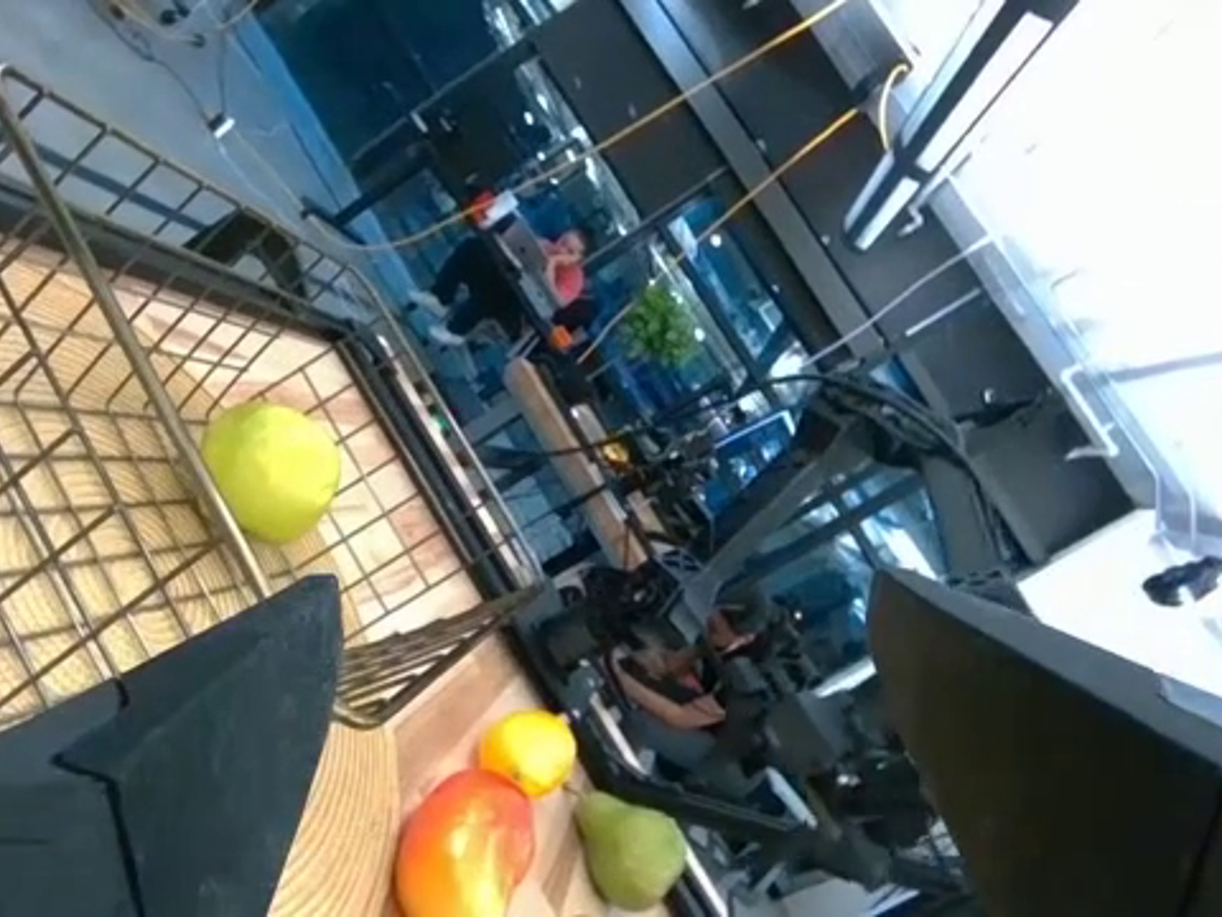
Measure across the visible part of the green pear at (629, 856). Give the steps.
Real size ≈ 7.3 cm
Opposite edges: (584, 840), (677, 873)
Apparent size = √((677 - 584)² + (873 - 840)²) = 99 px
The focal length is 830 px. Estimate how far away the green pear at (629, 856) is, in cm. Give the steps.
Depth = focal length × real size / apparent size = 830 × 7.3 / 99 = 61.2 cm
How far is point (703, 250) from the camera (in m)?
3.715
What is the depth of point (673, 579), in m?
0.740
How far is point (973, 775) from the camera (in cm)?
8.4
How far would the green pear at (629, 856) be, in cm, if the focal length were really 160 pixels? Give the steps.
Depth = focal length × real size / apparent size = 160 × 7.3 / 99 = 11.8 cm
